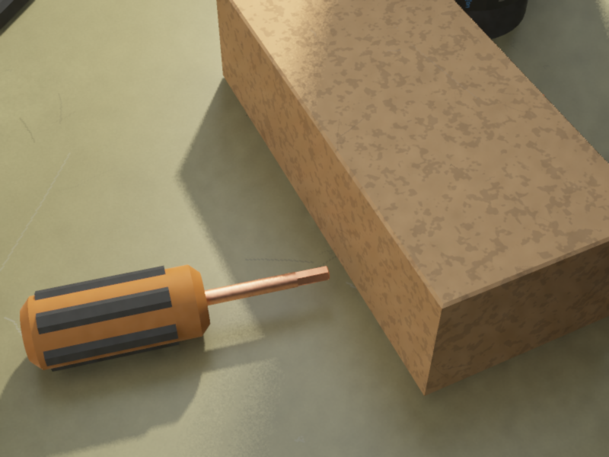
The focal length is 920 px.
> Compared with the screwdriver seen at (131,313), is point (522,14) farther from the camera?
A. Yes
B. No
A. Yes
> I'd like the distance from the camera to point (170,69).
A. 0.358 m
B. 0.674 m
A. 0.358 m
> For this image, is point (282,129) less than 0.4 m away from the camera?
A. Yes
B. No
A. Yes
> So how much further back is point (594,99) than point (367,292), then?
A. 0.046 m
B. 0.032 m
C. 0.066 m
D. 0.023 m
C. 0.066 m
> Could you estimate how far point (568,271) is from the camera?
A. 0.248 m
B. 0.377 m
A. 0.248 m
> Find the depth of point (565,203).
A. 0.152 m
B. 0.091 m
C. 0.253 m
C. 0.253 m
